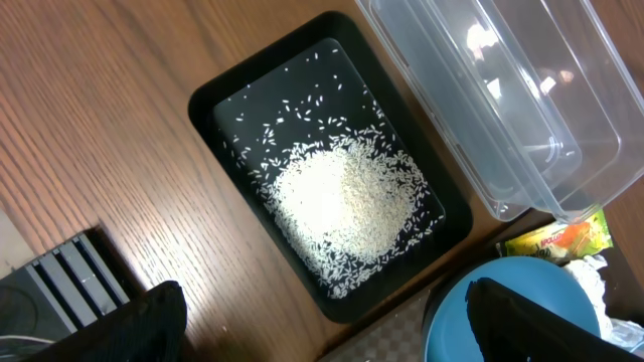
Is the black tray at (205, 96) less than 470mm from the gripper's fingertips? Answer: yes
